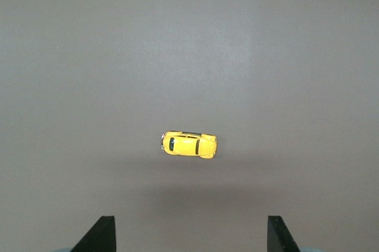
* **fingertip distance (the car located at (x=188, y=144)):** 35.5 cm
